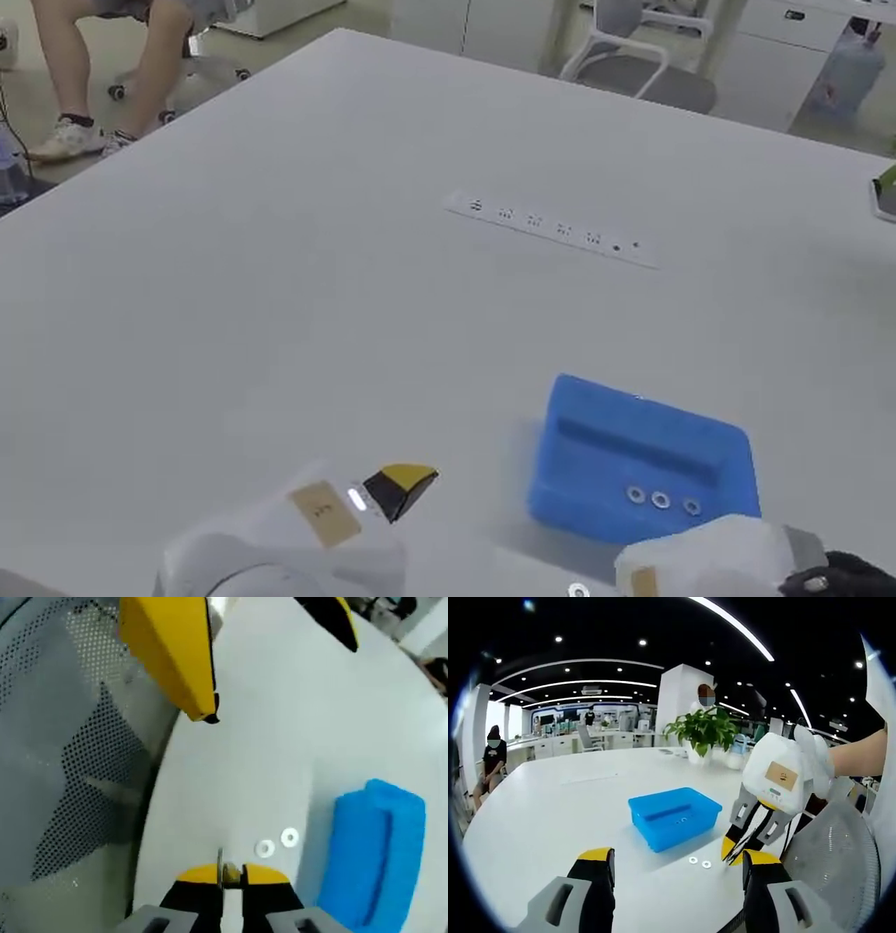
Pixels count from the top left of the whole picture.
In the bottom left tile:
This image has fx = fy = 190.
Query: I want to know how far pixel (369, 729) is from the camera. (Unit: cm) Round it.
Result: roughly 20 cm
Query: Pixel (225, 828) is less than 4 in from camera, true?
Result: no
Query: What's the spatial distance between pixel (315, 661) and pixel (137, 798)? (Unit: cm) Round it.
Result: roughly 28 cm
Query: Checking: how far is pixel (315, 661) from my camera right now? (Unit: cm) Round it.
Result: roughly 22 cm
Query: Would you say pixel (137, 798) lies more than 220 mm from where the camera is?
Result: no
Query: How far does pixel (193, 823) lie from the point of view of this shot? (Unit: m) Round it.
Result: roughly 0.14 m
